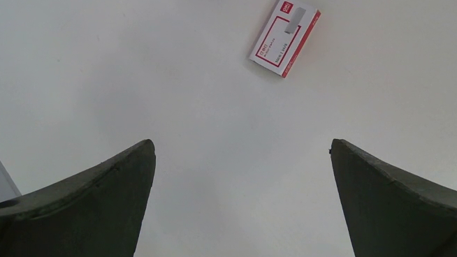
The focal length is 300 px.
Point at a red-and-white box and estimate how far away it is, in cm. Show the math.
Location: (295, 15)
Endpoints: (266, 68), (302, 3)
Apparent size = √((302 − 266)² + (68 − 3)²) = 74 px
Physical size ≈ 6.8 cm
Depth = focal length × physical size ÷ apparent size = 300 × 6.8 ÷ 74 = 27.6 cm
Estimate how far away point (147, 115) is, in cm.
33.9
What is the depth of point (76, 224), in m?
0.080
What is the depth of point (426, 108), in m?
0.245
